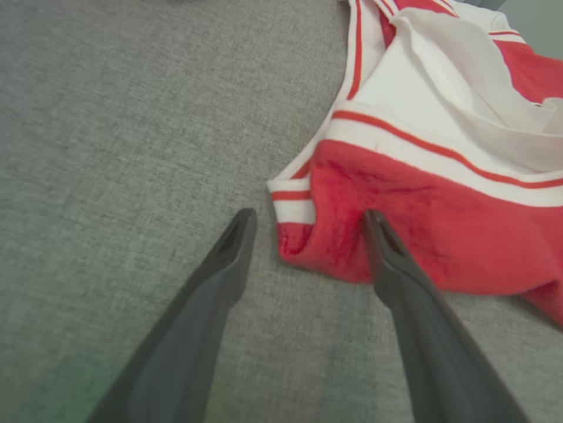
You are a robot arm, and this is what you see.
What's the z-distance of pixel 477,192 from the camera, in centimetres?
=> I'd estimate 11.3cm.
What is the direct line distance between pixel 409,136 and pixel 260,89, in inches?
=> My estimate is 2.6in.
